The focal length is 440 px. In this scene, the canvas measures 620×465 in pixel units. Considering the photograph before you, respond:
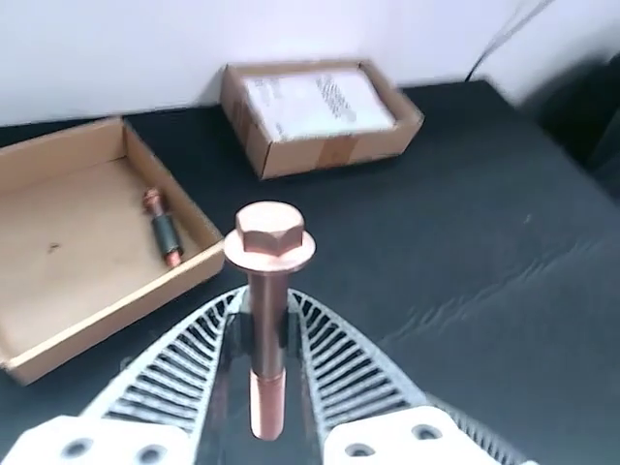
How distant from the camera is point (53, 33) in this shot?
0.418 metres

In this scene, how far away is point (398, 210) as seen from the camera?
523mm

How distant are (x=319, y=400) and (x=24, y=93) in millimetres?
480

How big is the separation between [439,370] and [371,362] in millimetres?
356

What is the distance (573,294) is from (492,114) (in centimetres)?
32.1

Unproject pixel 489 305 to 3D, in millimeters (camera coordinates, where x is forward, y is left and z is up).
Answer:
(478, -202, -84)

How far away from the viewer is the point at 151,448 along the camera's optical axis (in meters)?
0.071

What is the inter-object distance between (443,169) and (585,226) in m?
0.219

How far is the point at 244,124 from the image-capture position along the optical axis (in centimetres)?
50.0

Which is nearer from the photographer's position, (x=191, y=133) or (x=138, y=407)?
(x=138, y=407)

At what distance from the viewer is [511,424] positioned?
1.324ft

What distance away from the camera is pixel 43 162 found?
39.0 cm

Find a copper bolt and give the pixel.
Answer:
(266, 291)

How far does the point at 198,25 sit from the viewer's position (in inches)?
18.99

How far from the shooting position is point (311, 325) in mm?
111

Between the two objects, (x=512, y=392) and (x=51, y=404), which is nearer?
(x=51, y=404)

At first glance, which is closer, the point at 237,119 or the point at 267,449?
the point at 267,449

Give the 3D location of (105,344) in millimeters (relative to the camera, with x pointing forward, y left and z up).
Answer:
(334, 149, -88)
